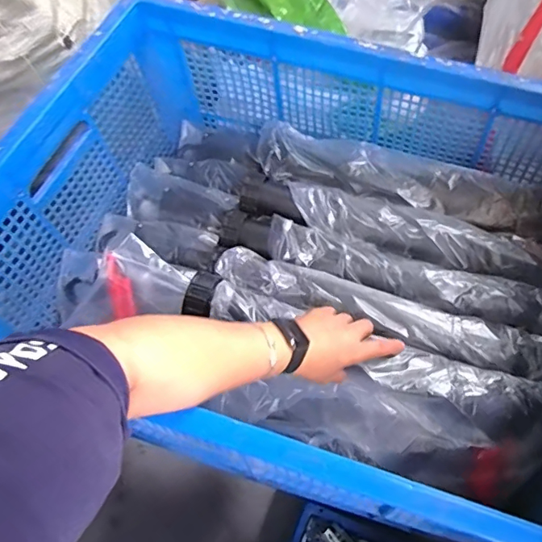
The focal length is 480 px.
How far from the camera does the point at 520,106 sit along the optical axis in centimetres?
63.6

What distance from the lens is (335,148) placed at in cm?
77.8

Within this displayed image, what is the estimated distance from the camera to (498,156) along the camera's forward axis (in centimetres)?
72.9

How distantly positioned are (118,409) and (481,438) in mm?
453

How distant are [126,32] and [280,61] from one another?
8.82 inches

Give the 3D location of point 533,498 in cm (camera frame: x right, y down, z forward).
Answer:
(34.4, 29.8, 57.0)

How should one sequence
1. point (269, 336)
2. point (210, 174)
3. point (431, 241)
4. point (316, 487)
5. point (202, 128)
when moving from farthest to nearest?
point (202, 128)
point (210, 174)
point (431, 241)
point (316, 487)
point (269, 336)

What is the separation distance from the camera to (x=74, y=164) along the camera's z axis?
72.7 centimetres

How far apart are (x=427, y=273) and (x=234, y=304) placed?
266mm

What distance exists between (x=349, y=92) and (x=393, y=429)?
50.3 cm

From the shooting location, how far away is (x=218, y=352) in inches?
17.15

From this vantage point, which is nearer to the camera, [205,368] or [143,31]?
[205,368]

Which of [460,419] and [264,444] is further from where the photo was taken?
[460,419]

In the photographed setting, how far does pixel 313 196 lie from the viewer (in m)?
0.73

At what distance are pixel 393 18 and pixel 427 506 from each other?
0.71 m

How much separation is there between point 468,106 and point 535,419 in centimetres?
44.8

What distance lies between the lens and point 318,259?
0.69 m

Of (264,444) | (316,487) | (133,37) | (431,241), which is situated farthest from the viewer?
(133,37)

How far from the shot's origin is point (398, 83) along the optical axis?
0.69 metres

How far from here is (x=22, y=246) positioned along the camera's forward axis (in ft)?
2.24

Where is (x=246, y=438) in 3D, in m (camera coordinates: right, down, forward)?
(-0.019, 0.150, 0.425)

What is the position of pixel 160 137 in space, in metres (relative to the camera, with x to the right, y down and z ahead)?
(-0.190, -0.236, 0.910)

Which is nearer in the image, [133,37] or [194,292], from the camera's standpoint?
[194,292]
